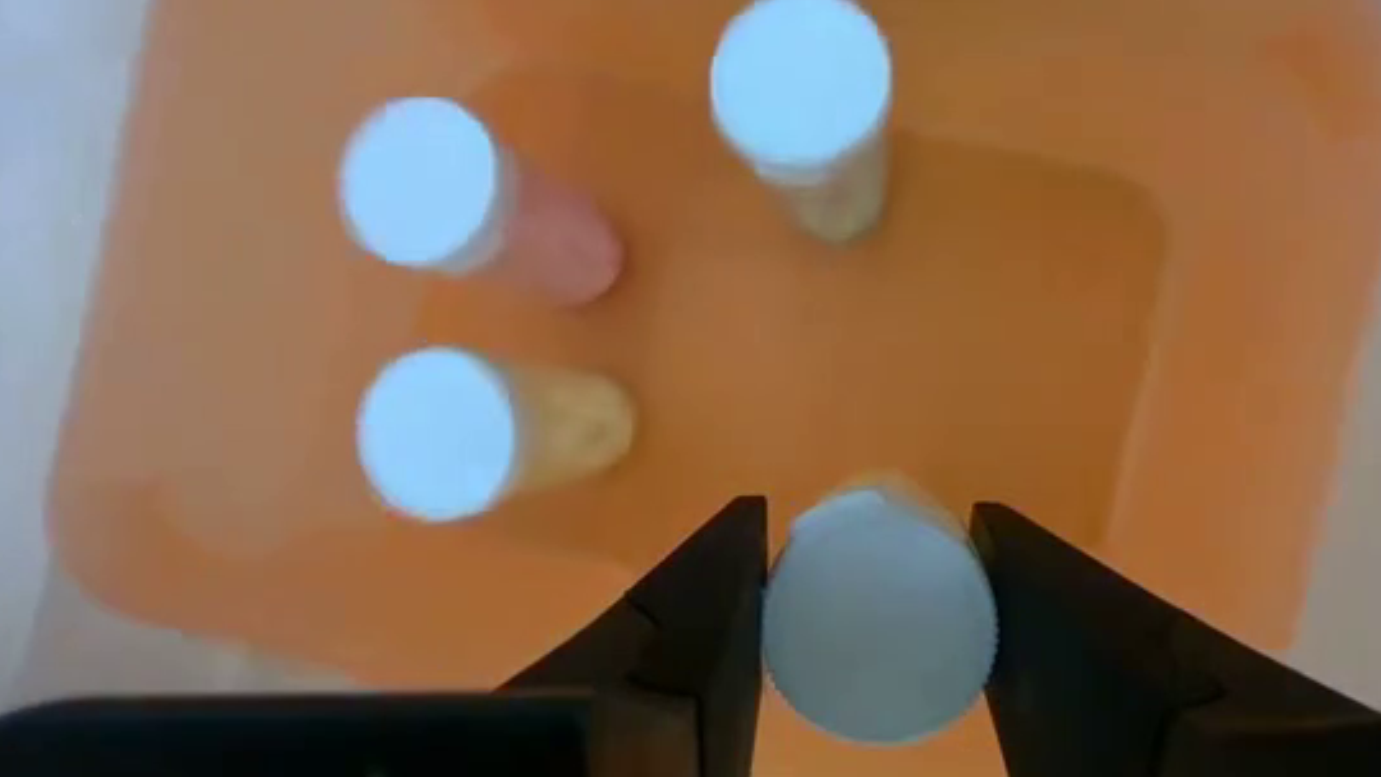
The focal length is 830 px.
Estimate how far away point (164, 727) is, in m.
0.035
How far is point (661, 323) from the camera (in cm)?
18.7
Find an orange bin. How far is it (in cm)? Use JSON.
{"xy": [1203, 238], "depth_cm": 17.2}
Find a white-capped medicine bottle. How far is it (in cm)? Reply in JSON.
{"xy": [875, 622], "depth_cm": 9.1}
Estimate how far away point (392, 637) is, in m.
0.195
